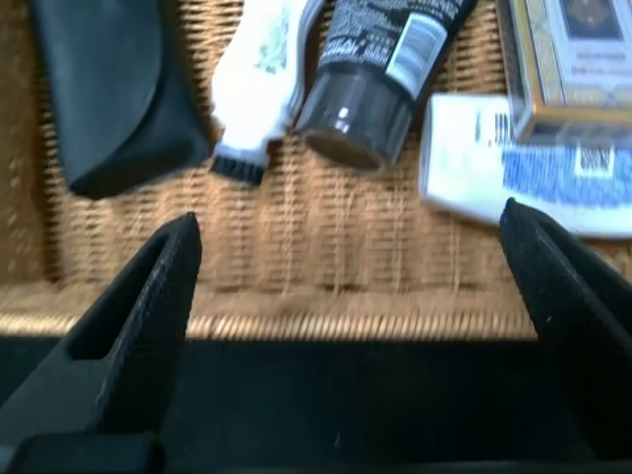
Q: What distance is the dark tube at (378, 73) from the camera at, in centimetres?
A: Approximately 18.1 cm
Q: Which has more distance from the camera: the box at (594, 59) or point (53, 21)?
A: Point (53, 21)
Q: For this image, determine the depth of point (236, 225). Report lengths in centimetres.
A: Approximately 23.3 cm
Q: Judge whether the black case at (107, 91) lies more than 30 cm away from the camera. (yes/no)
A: No
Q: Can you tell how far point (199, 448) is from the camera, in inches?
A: Approximately 9.5 in
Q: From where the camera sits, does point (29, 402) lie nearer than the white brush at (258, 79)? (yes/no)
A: Yes
